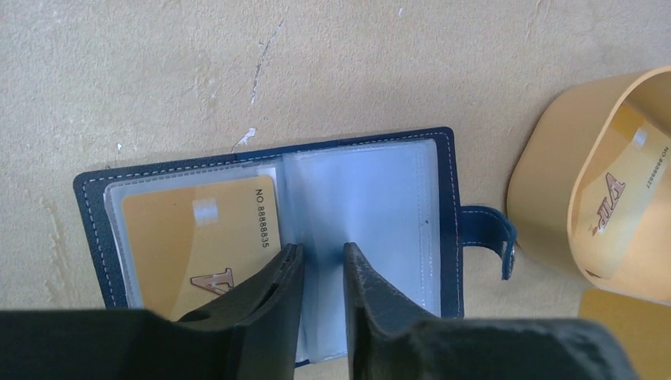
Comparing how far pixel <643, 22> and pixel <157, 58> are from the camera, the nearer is pixel <157, 58>.
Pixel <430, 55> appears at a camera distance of 15.7 cm.
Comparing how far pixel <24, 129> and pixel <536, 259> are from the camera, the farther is pixel <536, 259>.
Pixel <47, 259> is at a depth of 12.9 cm.
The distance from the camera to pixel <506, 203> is 18.1 cm.
